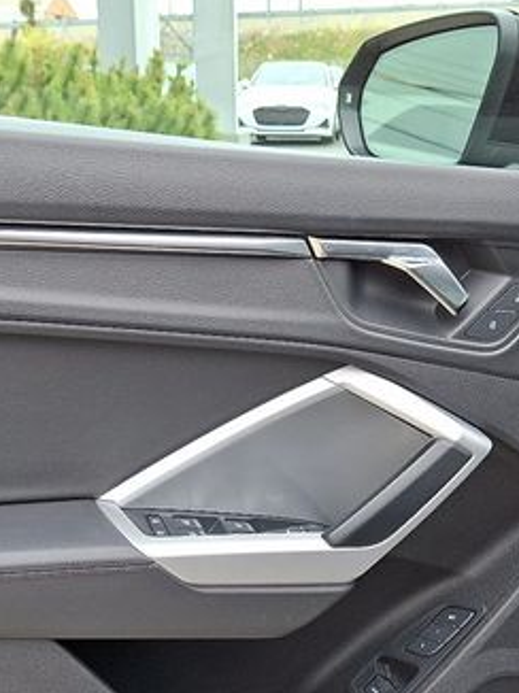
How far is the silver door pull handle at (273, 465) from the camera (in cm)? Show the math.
Endpoints: (168, 574), (454, 414)
True size ≈ 28.5 cm
Size in the image = √((454 − 168)² + (574 − 414)²) = 328 px
Focal length ≈ 980 px
Depth = focal length × true size ÷ size in the image = 980 × 28.5 ÷ 328 = 85.2 cm
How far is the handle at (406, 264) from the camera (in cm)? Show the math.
Endpoints: (309, 239), (466, 305)
True size ≈ 14.4 cm
Size in the image = √((466 − 309)² + (305 − 239)²) = 170 px
Depth = focal length × true size ÷ size in the image = 980 × 14.4 ÷ 170 = 83.0 cm
